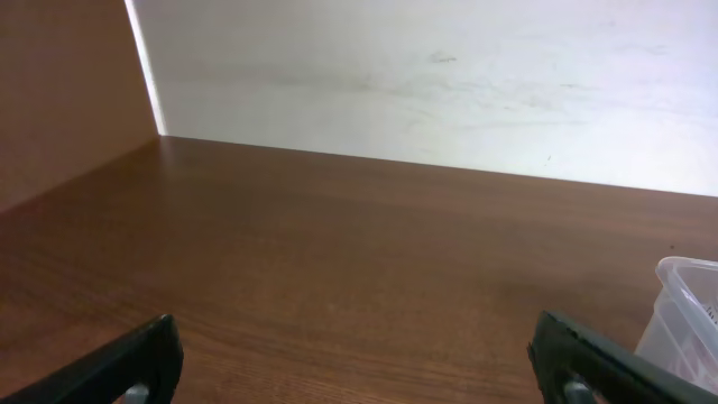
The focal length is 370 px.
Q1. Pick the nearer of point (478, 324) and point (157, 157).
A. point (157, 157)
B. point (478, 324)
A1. B

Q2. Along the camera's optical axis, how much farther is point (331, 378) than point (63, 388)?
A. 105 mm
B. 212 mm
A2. B

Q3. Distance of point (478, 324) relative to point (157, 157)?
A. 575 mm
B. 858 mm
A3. A

